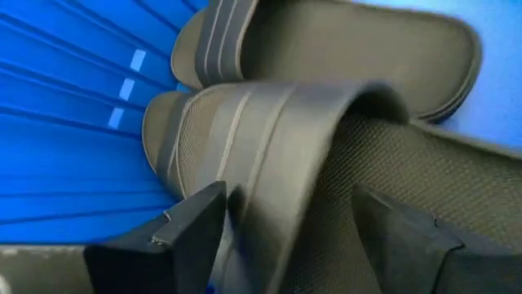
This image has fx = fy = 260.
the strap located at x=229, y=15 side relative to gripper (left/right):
Left
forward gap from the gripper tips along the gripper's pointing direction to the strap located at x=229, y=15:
13 centimeters
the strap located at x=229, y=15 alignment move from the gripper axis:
Left: 4 centimeters / up: 8 centimeters
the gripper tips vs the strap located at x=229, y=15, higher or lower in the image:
Lower
